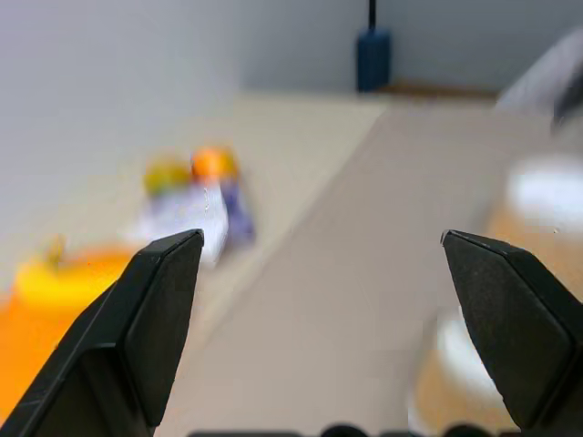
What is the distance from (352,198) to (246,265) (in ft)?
0.563

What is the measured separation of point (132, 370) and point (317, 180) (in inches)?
18.77

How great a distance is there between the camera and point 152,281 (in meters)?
0.070

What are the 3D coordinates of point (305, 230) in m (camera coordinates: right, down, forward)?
(0.017, 0.012, 0.439)

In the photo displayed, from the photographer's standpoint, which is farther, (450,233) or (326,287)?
(326,287)

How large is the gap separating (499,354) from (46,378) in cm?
8.7

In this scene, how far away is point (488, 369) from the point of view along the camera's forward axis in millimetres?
81

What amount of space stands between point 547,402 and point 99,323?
0.081 meters

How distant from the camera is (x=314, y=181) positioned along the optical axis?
1.723ft

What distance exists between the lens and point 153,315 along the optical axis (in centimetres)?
6.9

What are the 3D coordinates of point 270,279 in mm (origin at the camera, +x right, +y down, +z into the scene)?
(-23, 62, 381)

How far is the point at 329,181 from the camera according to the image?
520 mm

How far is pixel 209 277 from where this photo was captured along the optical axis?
1.302 feet

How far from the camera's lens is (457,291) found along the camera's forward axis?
0.097 metres

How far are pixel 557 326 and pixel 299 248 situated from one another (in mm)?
355

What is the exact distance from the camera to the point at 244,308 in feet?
1.162

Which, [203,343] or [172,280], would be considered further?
[203,343]

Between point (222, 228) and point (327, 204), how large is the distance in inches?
5.95

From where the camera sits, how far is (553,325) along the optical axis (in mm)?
62

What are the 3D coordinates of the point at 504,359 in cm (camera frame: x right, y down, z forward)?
(4.5, 3.0, 7.6)

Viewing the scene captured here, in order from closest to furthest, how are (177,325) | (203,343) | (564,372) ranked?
1. (564,372)
2. (177,325)
3. (203,343)

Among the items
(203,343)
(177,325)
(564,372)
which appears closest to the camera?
(564,372)

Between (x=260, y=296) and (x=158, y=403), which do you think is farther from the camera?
(x=260, y=296)
